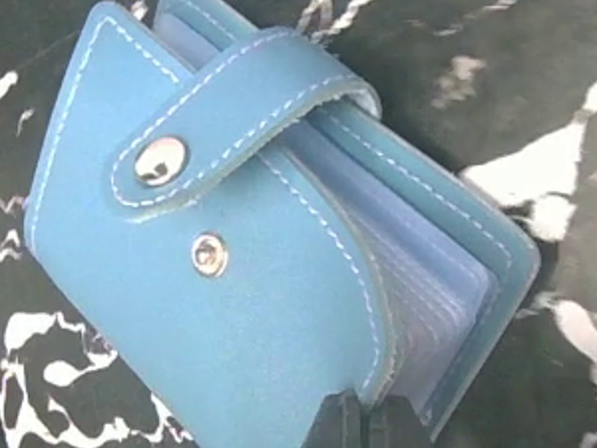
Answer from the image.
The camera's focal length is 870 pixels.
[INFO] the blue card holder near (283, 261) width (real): 4.1 inches
